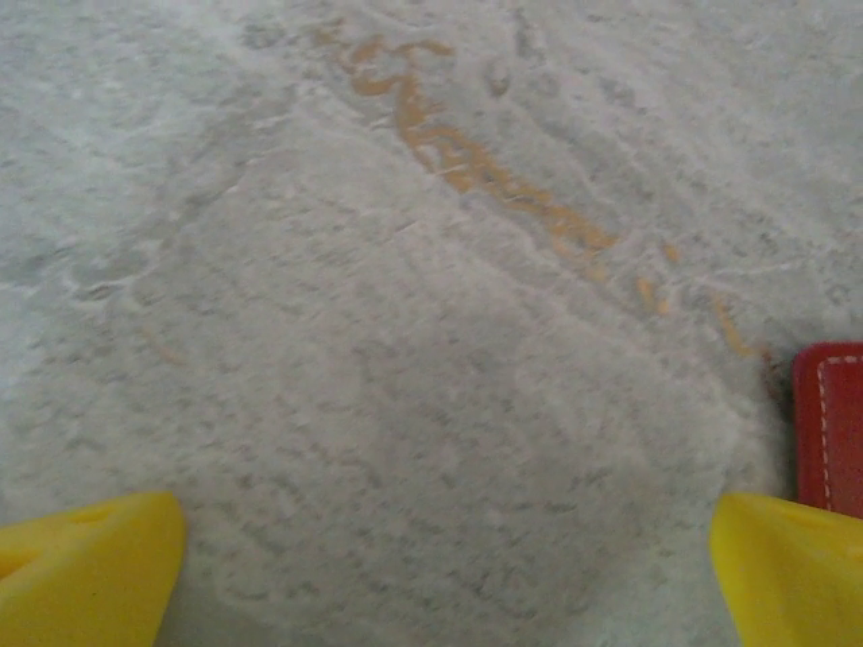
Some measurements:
To line the tool tip up with the red card holder at (828, 370), do you move up or down in the image? Answer: up
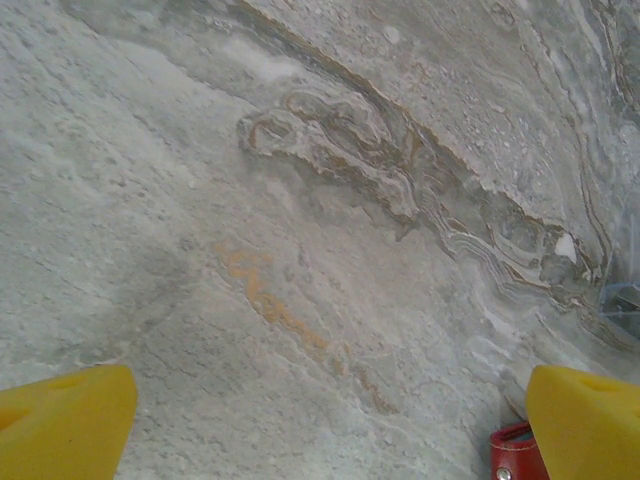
To line the tool tip up with the red card holder at (516, 460), do you move up or down in the image? Answer: down
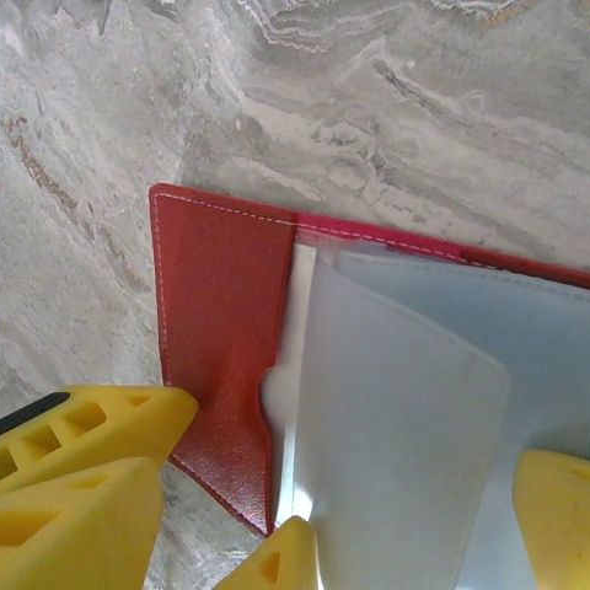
To line the tool tip up with the red wallet at (223, 248), do you move up or down in the image? Answer: up
